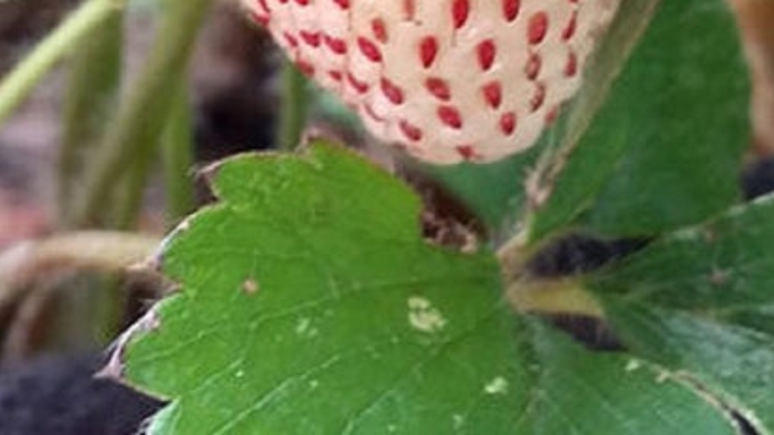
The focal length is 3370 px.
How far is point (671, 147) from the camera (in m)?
0.223
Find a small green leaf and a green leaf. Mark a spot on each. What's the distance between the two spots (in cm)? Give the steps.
Small green leaf: pixel (364, 326), depth ≈ 19.2 cm
Green leaf: pixel (661, 121), depth ≈ 22.4 cm
Gap across the image ≈ 2.1 cm
Depth gap = 22.4 - 19.2 = 3.2 cm
Total distance = √(gap across the image² + depth gap²) = √(2.1² + 3.2²) = 3.8 cm
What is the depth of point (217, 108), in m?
0.310
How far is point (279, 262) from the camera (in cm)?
19.2
